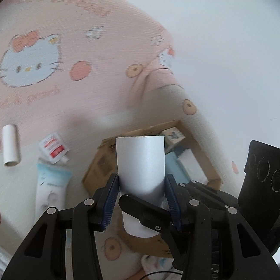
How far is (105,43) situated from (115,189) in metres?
0.400

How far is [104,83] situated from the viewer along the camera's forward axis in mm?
413

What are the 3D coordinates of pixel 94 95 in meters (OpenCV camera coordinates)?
(-0.154, -0.152, 0.412)

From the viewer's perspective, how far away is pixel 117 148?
0.114 m

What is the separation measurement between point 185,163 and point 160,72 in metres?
0.322

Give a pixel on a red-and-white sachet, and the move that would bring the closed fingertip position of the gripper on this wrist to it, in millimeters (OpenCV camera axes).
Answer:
(53,149), offset (-232, -16, 167)

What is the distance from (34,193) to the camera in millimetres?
217

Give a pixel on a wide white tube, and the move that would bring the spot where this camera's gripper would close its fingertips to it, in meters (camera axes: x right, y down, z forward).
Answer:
(141, 172), offset (-0.002, -0.012, -0.026)

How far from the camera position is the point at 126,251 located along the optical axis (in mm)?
252

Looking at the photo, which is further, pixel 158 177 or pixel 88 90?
pixel 88 90

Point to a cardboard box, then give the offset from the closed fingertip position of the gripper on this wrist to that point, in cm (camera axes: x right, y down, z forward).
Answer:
(200,155), offset (18.3, 0.9, 24.7)

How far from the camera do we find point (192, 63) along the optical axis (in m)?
0.451

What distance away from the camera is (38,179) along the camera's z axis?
0.216m

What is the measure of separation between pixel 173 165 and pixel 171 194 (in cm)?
25.7

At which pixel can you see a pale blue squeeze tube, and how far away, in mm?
[49, 185], 224 mm

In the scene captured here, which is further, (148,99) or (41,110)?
(148,99)

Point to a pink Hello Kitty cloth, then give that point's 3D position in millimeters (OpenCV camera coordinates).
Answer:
(60, 97), at (-236, -128, 325)

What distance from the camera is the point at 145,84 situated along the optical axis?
0.456 m

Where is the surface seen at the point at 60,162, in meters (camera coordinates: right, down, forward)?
(-0.210, 0.058, 0.297)

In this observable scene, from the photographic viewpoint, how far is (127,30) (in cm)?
31.3

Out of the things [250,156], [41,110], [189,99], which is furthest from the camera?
[189,99]

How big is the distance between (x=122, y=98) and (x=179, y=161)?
1.049 feet
